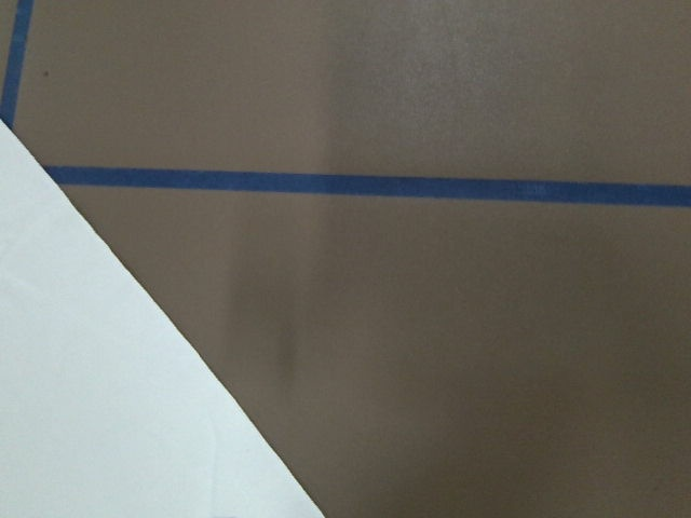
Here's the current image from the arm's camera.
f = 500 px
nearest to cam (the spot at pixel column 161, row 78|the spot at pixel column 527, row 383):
spot at pixel column 527, row 383
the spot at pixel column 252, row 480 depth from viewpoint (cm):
23.0
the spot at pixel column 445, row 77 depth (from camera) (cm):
24.3
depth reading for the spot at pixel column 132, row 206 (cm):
25.5
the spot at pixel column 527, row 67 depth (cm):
23.9
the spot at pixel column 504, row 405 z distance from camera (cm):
22.3
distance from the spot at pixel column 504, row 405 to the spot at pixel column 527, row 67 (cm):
15.9
